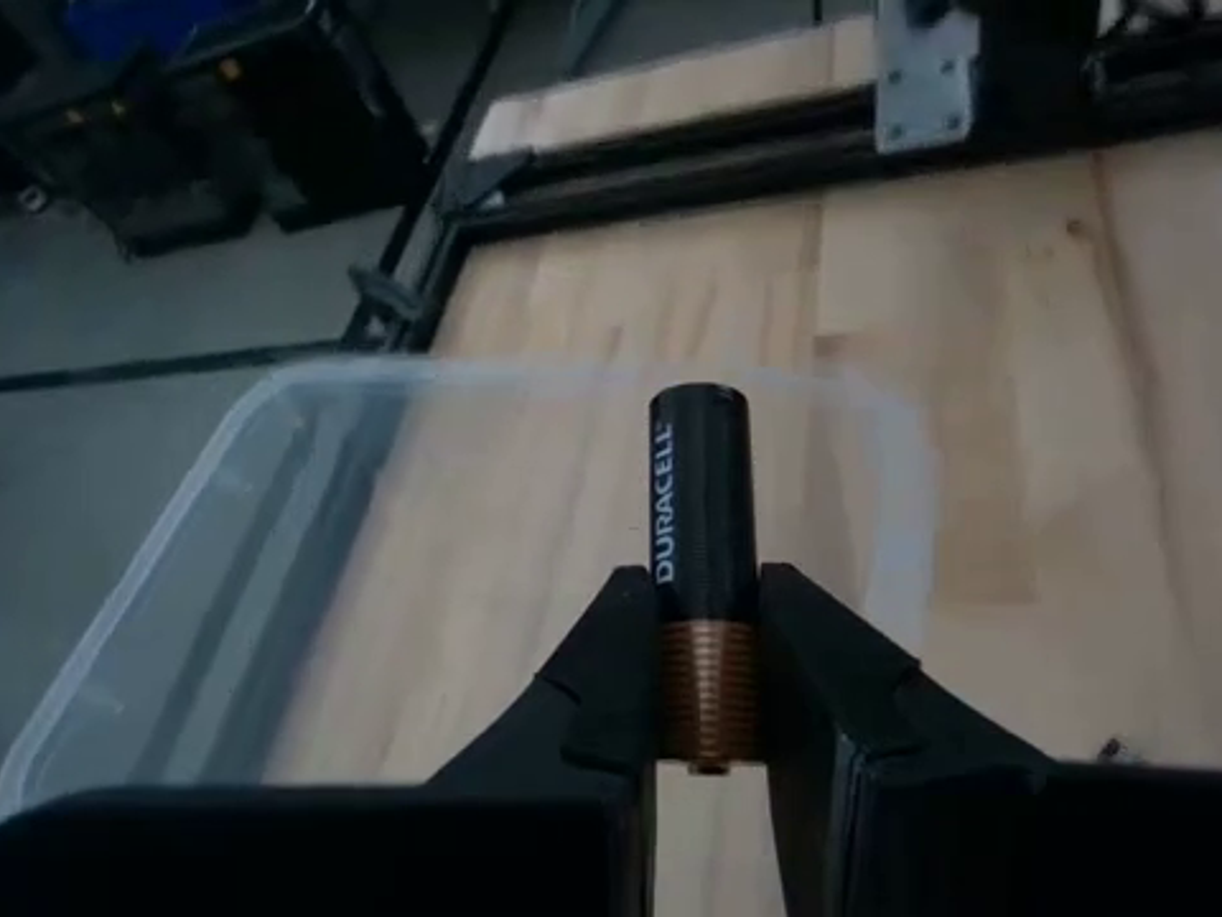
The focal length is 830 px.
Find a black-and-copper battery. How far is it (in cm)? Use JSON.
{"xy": [703, 523], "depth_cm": 10.2}
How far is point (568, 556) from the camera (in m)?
0.407
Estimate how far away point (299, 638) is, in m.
0.432
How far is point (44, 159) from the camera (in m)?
2.493
